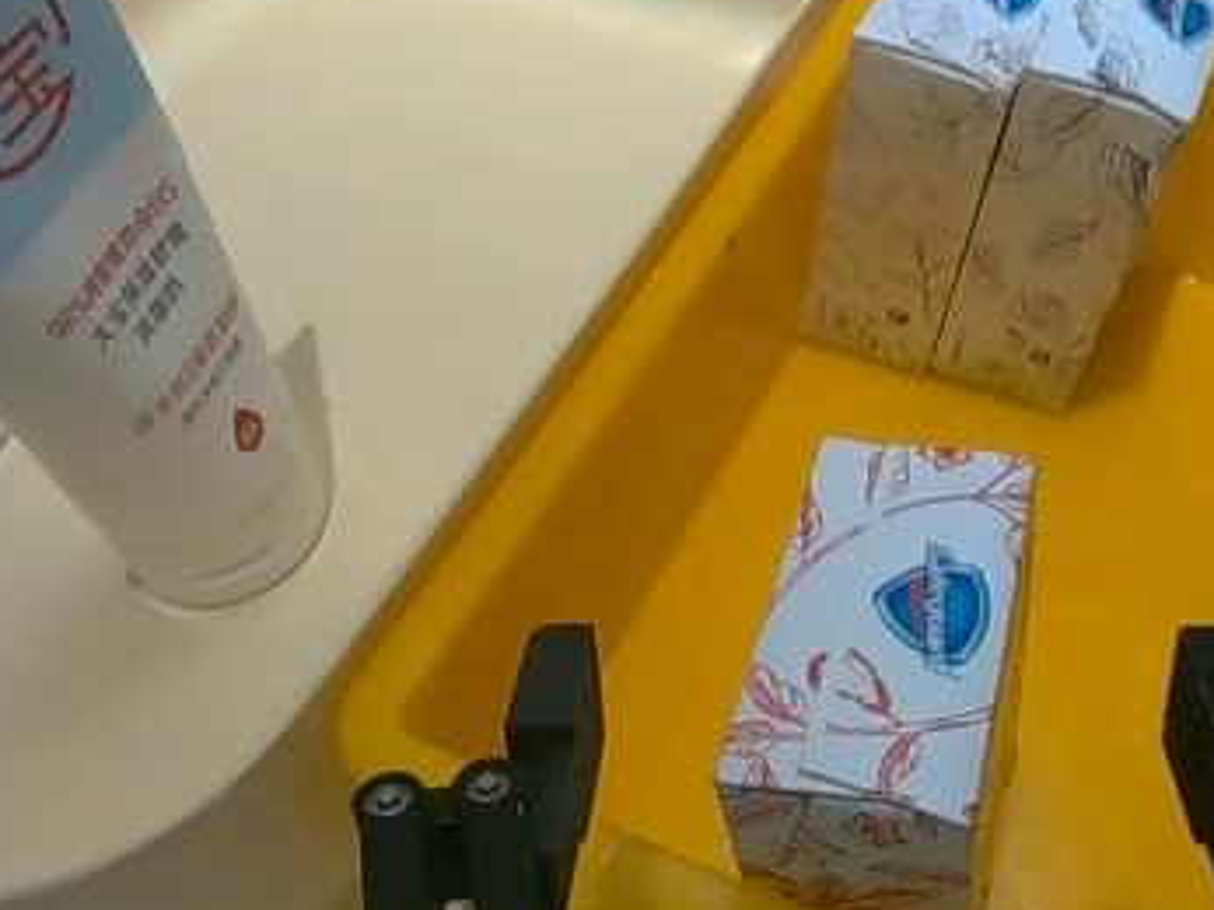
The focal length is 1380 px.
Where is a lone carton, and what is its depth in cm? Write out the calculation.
Position in the image: (886, 642)
Edges: (834, 903), (907, 444)
Size in the image = sqrt((907 - 834)^2 + (903 - 444)^2) = 465 px
Actual size ≈ 6.9 cm
Depth = focal length * actual size / size in the image = 1380 * 6.9 / 465 = 20.5 cm
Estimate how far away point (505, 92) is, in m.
0.437
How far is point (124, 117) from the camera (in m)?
0.252
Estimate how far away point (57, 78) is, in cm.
23.7
